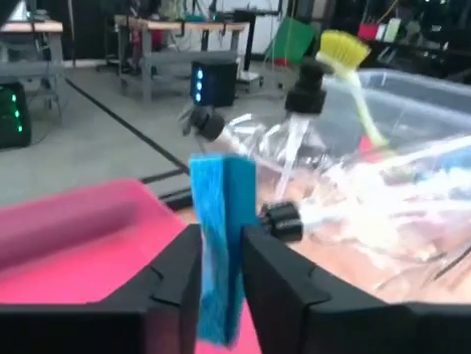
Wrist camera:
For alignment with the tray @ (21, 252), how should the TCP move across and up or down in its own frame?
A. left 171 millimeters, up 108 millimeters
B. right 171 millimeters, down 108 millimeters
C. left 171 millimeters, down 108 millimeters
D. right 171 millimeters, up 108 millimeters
C.
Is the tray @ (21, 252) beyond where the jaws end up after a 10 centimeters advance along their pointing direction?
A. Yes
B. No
A.
